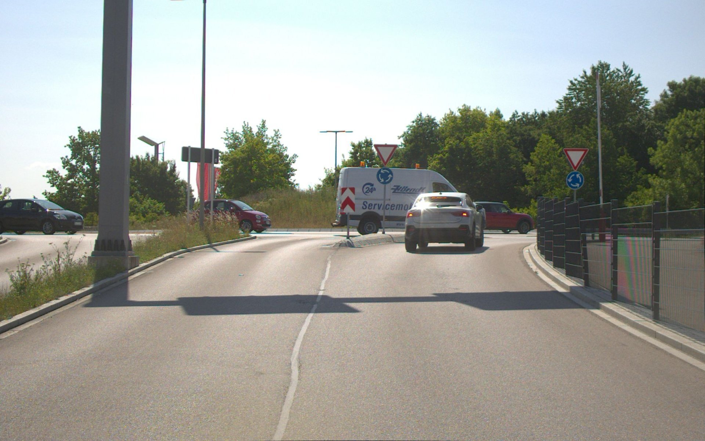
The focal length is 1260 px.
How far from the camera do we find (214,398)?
966 cm

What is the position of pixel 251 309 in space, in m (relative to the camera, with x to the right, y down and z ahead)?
(-1.34, 1.26, 17.06)

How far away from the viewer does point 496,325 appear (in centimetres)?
1467

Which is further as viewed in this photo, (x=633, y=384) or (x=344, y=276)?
(x=344, y=276)

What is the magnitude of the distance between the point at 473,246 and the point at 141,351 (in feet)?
66.8

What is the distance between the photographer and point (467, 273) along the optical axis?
2370 centimetres

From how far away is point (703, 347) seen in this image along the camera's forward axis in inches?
474

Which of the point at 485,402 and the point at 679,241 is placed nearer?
the point at 485,402

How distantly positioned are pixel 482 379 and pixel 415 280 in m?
11.7

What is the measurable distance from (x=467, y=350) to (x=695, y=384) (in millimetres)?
2832

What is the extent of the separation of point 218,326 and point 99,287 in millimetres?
5882

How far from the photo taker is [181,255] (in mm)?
30916

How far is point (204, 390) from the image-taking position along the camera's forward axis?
1029 centimetres

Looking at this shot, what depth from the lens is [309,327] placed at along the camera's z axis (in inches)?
584

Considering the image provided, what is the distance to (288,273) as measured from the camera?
2408 centimetres

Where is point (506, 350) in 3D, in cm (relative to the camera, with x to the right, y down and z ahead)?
(156, 133, 1252)

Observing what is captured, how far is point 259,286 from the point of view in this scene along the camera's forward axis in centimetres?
2112

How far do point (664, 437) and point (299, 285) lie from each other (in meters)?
13.5

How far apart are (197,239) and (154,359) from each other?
22.4m

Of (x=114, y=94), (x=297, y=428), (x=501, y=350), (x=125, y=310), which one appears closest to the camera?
(x=297, y=428)

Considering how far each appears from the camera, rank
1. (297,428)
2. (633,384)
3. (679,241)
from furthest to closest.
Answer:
(679,241) > (633,384) > (297,428)

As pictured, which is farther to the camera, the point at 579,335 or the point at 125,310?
the point at 125,310

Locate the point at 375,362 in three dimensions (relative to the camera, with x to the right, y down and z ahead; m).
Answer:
(0.24, 1.35, 11.73)
